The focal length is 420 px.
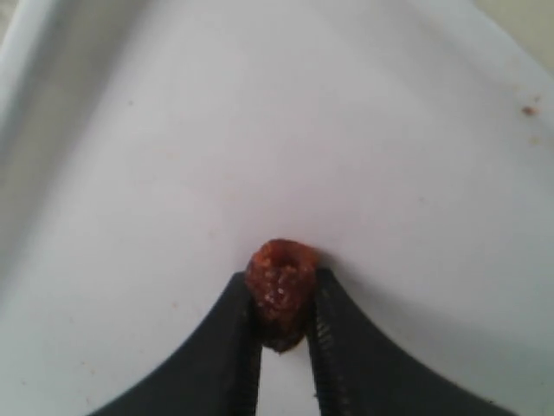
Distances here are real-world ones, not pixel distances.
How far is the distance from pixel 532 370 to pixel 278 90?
120mm

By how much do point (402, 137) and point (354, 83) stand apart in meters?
0.018

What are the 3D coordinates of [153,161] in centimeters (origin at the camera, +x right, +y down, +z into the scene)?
(-3.1, -0.7, 11.0)

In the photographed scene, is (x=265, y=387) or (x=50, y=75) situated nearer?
(x=50, y=75)

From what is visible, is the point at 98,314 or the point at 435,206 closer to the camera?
the point at 435,206

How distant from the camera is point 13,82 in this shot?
9.8cm

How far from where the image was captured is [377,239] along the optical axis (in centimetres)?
11.8

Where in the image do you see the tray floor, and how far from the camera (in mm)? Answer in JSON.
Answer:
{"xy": [260, 130], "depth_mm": 105}

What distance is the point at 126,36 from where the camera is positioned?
97 millimetres

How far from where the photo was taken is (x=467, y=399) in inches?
2.36

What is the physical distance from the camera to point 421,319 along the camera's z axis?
12.9cm

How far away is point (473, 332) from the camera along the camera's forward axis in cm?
13.1

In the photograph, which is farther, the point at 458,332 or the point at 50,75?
the point at 458,332

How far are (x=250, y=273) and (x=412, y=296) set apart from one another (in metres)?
0.051

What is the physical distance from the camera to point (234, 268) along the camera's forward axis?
12.4 cm

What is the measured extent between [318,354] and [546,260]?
0.231 feet

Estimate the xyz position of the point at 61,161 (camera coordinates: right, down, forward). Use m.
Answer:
(-0.055, -0.007, 0.111)

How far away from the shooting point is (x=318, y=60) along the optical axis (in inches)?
3.83
